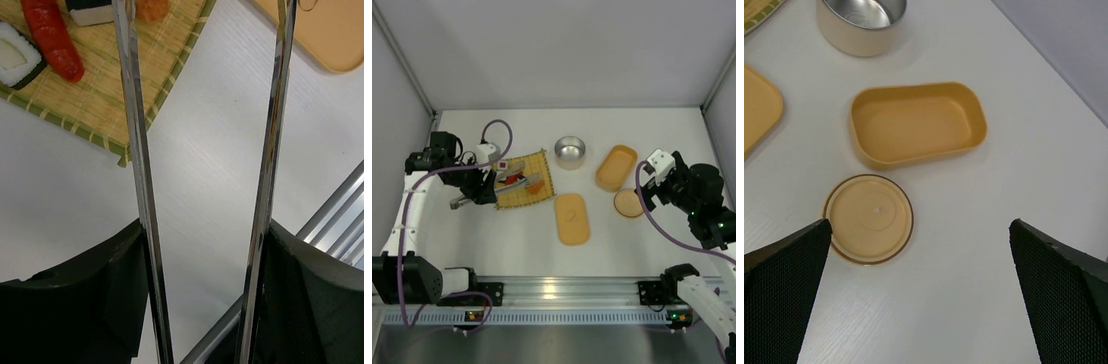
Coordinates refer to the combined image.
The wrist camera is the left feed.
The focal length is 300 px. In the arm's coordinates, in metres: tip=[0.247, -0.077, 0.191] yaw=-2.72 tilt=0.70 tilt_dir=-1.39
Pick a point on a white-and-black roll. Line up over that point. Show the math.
White-and-black roll: pixel (8, 53)
Going straight down, the gripper lands at: (175, 169)
Offset right in the image ~ -0.138 m
Offset up in the image ~ 0.108 m
Image right, in the arm's axes = (cos(yaw), sin(yaw)) = (cos(-2.72), sin(-2.72)) = (-0.912, -0.409)
Image up, in the arm's axes = (-sin(yaw), cos(yaw)) = (0.409, -0.912)
Move = offset right * image right + offset up * image up = -0.138 * (-0.912, -0.409) + 0.108 * (0.409, -0.912) = (0.170, -0.042) m
Target = tip + move = (0.247, -0.077) + (0.170, -0.042) = (0.417, -0.119) m
Distance to move = sqrt(0.170**2 + (-0.042)**2) = 0.175 m
Lined up already (within 0.02 m)? 0.175 >= 0.02, so no
